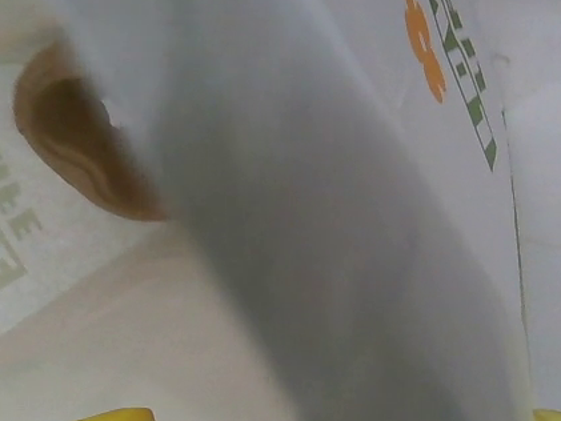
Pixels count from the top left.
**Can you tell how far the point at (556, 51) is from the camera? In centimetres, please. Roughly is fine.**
about 25 cm

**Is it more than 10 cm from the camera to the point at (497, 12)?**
yep

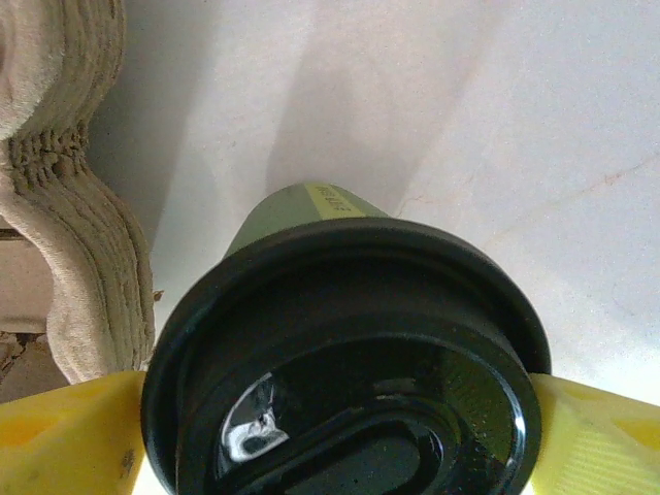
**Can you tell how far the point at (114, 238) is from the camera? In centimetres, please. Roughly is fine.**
about 13 cm

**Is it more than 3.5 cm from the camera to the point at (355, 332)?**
yep

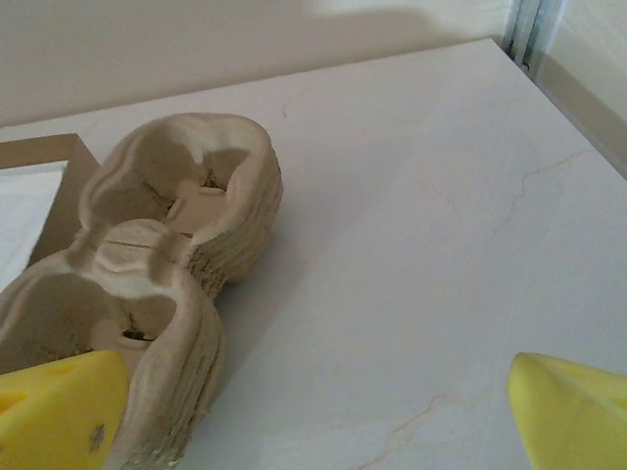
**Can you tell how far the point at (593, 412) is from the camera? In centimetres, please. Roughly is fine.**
about 7 cm

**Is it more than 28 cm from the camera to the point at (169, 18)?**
yep

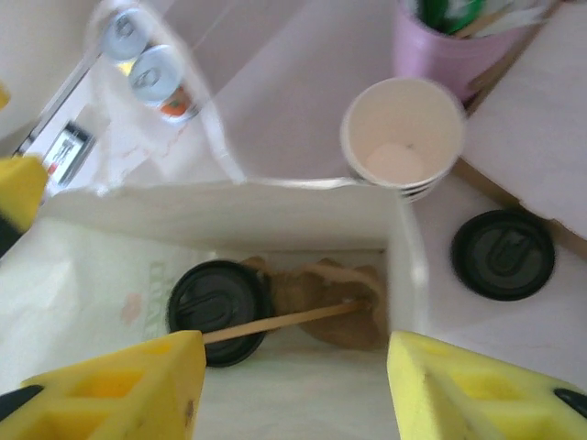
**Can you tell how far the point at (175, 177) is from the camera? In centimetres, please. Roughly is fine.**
about 48 cm

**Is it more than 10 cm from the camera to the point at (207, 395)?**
yep

